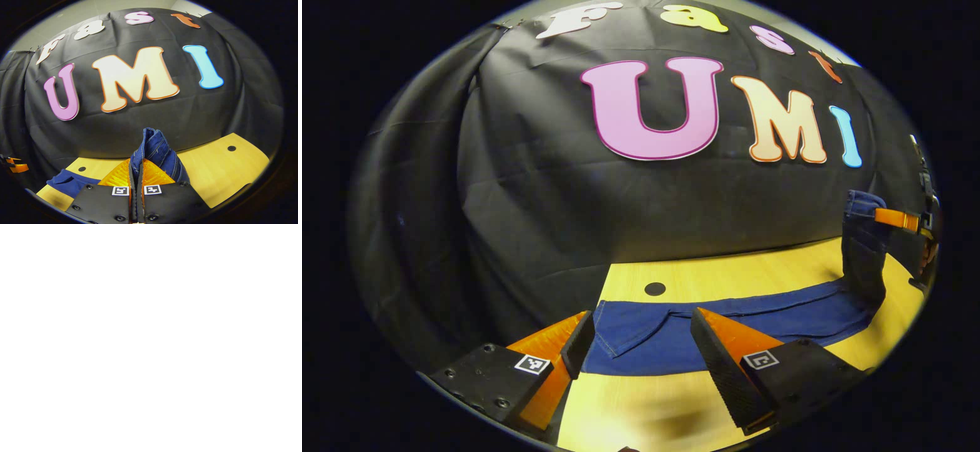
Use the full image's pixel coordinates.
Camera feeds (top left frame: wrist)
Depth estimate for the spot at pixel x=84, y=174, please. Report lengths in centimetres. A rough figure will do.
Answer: 35 centimetres
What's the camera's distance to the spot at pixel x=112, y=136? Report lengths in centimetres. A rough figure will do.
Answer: 45 centimetres
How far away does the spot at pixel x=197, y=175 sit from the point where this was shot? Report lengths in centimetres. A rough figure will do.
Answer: 29 centimetres
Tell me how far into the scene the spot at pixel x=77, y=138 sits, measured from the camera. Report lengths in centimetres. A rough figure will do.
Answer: 44 centimetres
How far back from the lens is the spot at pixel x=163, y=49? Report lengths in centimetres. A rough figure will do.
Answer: 39 centimetres
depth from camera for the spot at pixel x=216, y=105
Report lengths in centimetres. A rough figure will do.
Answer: 45 centimetres
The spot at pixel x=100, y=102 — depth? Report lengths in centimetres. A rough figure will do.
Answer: 40 centimetres
